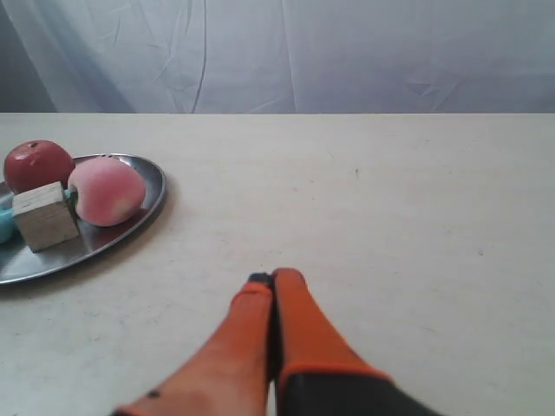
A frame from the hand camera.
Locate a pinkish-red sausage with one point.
not in view
